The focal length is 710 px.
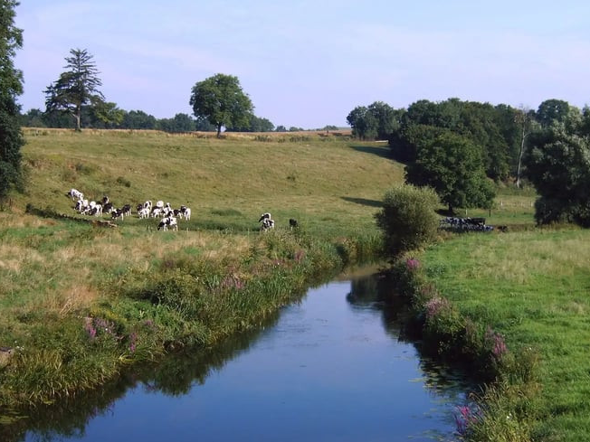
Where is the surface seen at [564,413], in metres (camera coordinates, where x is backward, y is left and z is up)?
(-12.43, -4.70, -3.36)

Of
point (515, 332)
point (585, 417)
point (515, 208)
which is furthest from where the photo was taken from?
point (515, 208)

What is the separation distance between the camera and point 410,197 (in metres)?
37.7

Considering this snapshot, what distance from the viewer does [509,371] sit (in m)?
15.3

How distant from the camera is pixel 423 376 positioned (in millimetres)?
18804

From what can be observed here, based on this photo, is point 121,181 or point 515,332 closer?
point 515,332

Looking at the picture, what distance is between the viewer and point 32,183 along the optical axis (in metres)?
49.1

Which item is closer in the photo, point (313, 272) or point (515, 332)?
point (515, 332)

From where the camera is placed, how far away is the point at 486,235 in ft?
141

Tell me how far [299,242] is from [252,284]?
10429mm

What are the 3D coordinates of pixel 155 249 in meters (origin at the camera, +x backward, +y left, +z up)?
(-30.20, 5.96, -1.23)

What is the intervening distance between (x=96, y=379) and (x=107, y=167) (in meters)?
46.4

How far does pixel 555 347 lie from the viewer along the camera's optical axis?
16.2 metres

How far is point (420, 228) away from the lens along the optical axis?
38.1 metres

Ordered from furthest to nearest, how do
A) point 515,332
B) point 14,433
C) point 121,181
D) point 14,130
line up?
point 121,181
point 14,130
point 515,332
point 14,433

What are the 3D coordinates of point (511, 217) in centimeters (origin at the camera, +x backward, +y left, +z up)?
(-6466, -1967, 33)

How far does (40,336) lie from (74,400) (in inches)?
67.5

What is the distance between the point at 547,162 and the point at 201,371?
39.1 metres

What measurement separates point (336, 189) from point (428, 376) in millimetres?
59863

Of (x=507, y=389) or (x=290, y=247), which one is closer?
(x=507, y=389)

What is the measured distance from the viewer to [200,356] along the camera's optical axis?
20.7m

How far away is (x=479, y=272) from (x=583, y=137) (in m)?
28.4

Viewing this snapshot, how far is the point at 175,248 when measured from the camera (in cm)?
3126
